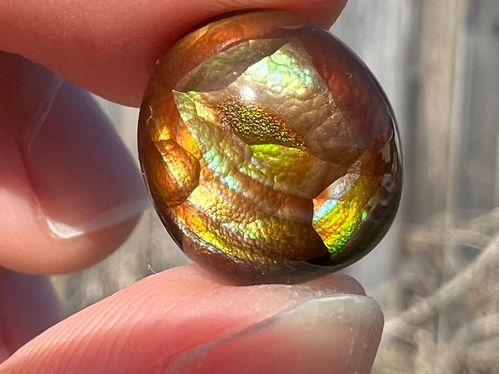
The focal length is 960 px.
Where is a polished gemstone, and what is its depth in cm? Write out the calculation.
Location: (268, 149)
Edge pixels: (191, 32), (344, 266)
Span in pixels = sqrt((344 - 191)^2 + (266 - 32)^2) = 280 px
True span ≈ 1.6 cm
Distance from the camera = focal length * true span / span in pixels = 960 * 1.6 / 280 = 5.5 cm
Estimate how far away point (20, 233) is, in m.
0.08
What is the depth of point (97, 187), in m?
0.08
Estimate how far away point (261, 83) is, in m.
0.05
